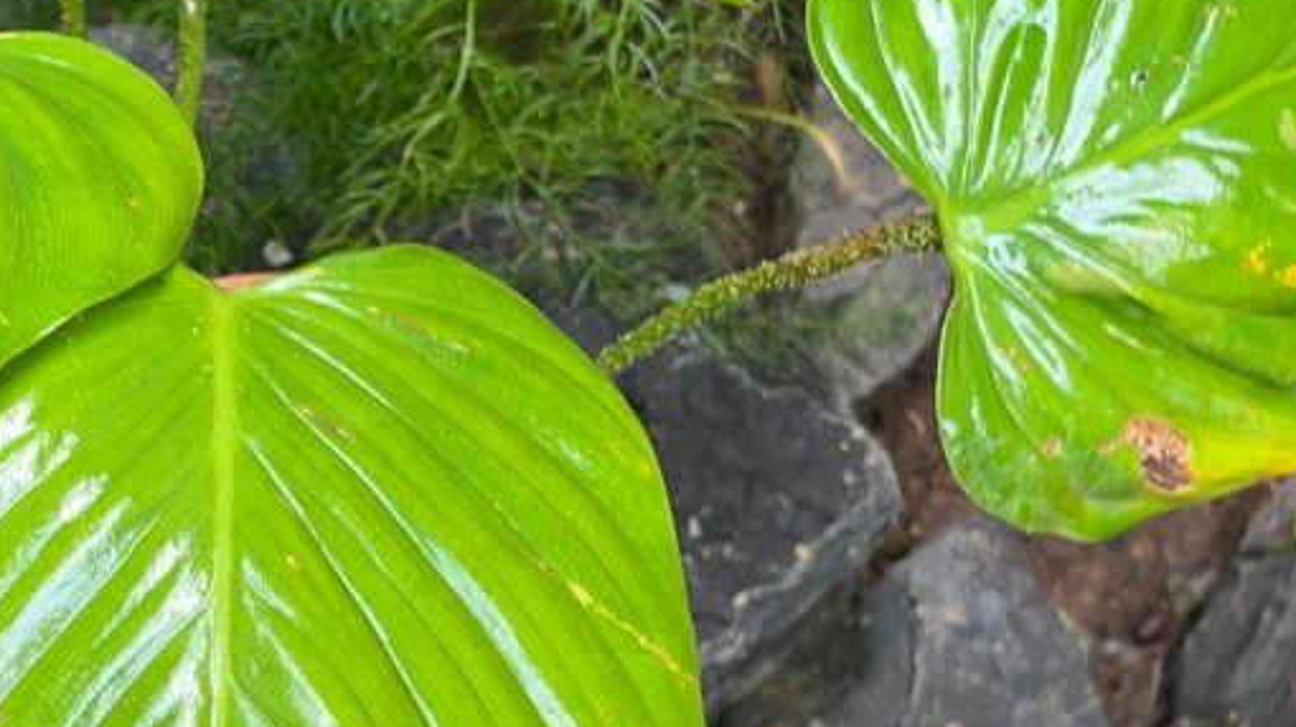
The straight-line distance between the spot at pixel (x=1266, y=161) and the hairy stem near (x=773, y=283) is 13 cm.
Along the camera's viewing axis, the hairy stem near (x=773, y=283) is 72 cm out.
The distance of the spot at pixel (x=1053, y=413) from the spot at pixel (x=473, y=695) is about 13 cm.
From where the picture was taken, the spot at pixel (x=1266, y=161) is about 62 cm away.
